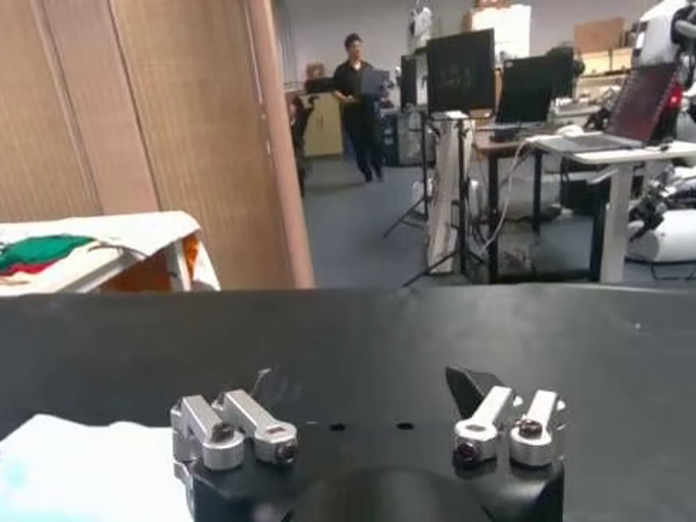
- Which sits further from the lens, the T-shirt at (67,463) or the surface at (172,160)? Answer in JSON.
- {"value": "surface at (172,160)"}
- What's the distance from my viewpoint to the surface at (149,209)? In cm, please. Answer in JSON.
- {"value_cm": 195.5}
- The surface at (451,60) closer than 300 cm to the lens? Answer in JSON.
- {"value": true}
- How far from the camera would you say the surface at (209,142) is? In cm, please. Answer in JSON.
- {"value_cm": 190.9}
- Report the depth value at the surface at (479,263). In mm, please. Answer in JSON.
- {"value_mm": 2469}
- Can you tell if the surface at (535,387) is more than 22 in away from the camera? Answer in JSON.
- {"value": false}
